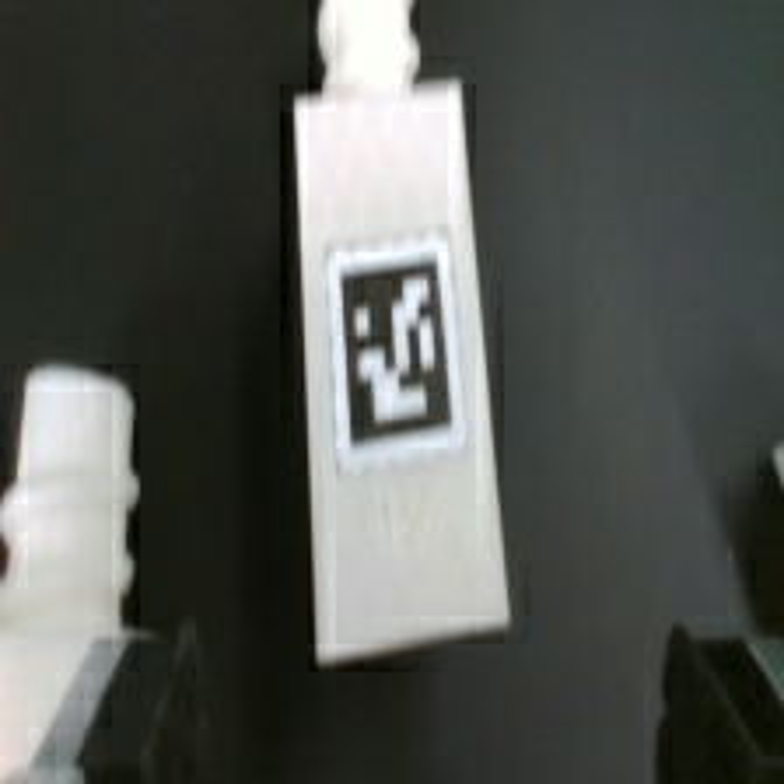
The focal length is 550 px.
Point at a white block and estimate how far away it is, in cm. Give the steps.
Position in the image: (411, 551)
Endpoints: (310, 380), (484, 363)
Apparent size = √((484 - 310)² + (380 - 363)²) = 175 px
True size ≈ 3.5 cm
Distance from the camera = focal length · true size / apparent size = 550 · 3.5 / 175 = 11.0 cm
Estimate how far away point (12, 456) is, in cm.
13.3
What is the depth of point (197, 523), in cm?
13.3
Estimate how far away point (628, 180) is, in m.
0.162
